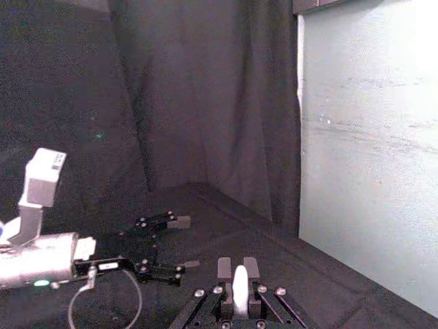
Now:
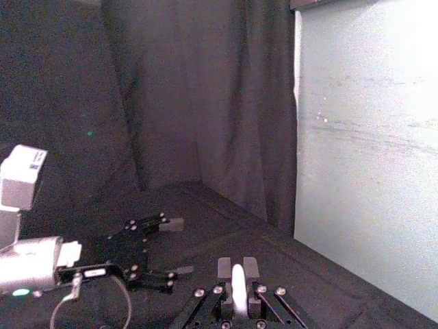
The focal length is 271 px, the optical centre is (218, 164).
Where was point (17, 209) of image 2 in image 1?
[40, 206]
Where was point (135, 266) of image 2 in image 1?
[145, 260]
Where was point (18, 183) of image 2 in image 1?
[42, 182]
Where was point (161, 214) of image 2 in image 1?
[169, 212]
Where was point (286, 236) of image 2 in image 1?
[289, 235]
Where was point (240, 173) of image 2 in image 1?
[245, 174]
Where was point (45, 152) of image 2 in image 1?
[64, 154]
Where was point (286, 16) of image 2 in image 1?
[289, 20]
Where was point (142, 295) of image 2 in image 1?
[151, 287]
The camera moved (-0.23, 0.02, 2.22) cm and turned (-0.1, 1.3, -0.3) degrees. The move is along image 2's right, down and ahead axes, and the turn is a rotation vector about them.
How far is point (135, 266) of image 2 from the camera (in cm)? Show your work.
Match in image 1: (145, 260)
Lens distortion: small
Without the rotation = (145, 260) rotated by (0.1, -1.3, 0.3) degrees = (138, 260)
Shift in y = 260 − 266 = -6 px, too small to triangulate
Estimated depth ≈ 31.5 cm
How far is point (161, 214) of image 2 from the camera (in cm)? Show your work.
Match in image 1: (169, 212)
Lens distortion: small
Without the rotation = (169, 212) rotated by (0.1, -1.3, 0.3) degrees = (162, 211)
Shift in y = 211 − 214 = -3 px, too small to triangulate
Estimated depth ≈ 38.6 cm
